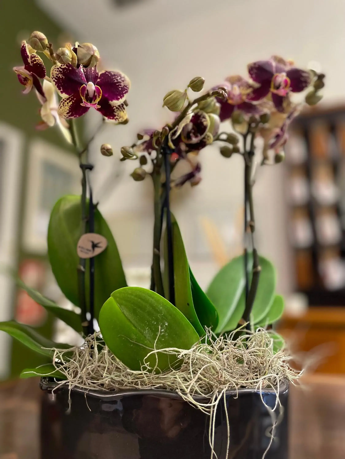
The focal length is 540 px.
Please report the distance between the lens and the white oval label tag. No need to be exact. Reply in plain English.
About 43 centimetres.
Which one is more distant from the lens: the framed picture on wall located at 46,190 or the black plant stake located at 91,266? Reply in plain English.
The more distant is the framed picture on wall.
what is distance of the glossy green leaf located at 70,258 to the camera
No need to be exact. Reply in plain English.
Close to 46 centimetres.
